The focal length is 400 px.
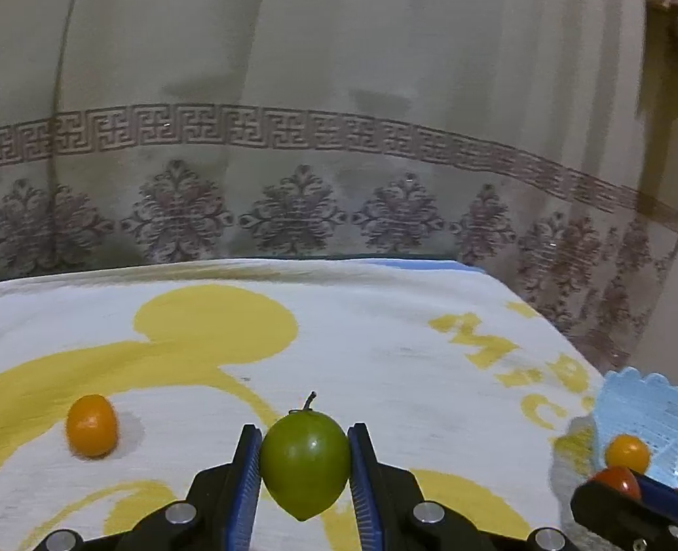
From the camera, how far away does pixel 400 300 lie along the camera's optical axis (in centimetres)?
43.1

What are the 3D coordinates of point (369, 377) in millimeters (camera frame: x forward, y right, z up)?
(324, 26, -84)

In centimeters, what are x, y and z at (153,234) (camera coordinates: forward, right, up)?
(46.8, -23.1, 5.7)

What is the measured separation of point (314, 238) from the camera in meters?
0.557

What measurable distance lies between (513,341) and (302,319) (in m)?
0.221

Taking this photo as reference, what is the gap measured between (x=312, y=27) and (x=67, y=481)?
498 mm

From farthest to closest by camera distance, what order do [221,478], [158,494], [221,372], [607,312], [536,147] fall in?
[607,312], [536,147], [221,372], [158,494], [221,478]

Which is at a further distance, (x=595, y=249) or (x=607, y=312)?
(x=607, y=312)

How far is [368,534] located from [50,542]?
0.070m

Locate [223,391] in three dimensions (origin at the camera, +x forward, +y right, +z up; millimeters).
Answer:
(281, -86, -85)

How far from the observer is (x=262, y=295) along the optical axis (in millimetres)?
419

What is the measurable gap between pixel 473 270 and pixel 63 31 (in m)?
0.617

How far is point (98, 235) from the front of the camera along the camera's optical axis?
42.7 cm

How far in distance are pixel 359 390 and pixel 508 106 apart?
1.622 feet

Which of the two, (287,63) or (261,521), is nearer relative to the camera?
(261,521)

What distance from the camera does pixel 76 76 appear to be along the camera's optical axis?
1.071ft

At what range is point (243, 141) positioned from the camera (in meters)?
0.453

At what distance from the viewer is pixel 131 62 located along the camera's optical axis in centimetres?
35.2

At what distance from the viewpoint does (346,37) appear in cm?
43.1

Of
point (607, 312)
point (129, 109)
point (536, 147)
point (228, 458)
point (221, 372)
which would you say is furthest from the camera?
point (607, 312)

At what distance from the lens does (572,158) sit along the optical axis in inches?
20.22

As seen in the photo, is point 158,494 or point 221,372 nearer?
point 158,494

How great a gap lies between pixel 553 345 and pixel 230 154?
436 mm
